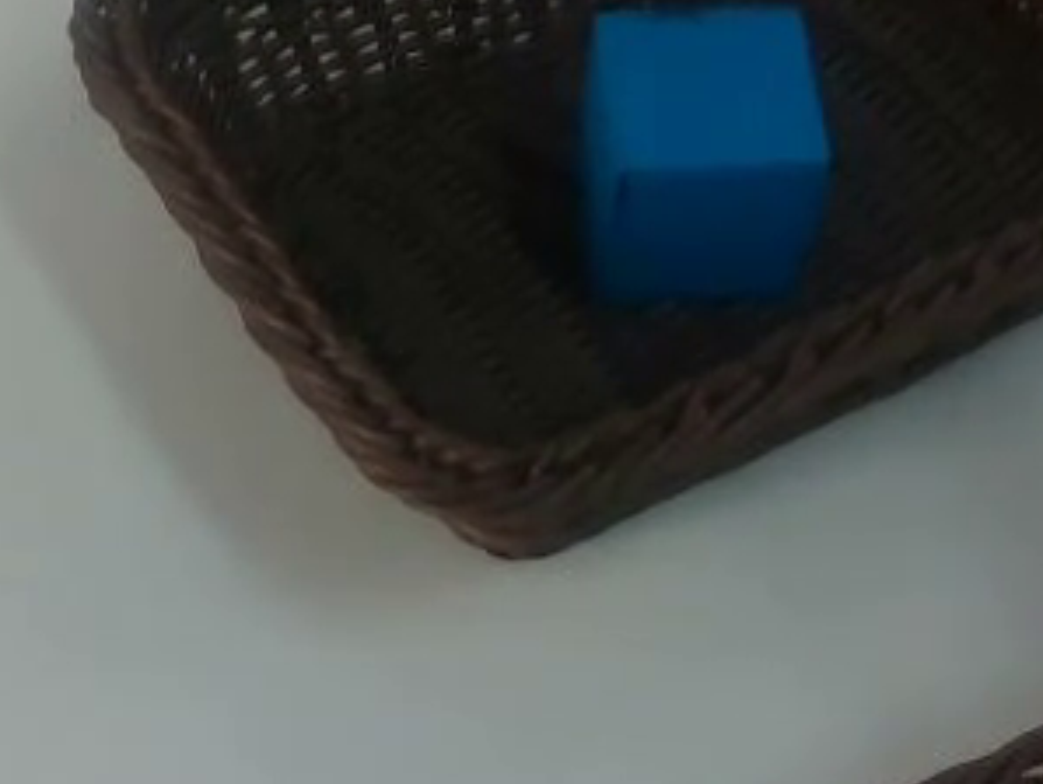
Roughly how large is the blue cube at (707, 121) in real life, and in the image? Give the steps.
Real size: about 6.8 cm
Opposite edges: (707, 12), (707, 299)
Size in the image = 299 - 12 = 287 px
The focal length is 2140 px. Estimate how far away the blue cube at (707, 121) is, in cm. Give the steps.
Depth = focal length * real size / size in the image = 2140 * 6.8 / 287 = 50.7 cm
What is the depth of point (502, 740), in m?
0.48
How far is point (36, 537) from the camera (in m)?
0.51
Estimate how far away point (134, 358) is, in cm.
54.2
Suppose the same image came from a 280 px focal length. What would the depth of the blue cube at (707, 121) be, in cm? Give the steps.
Depth = focal length * real size / size in the image = 280 * 6.8 / 287 = 6.6 cm
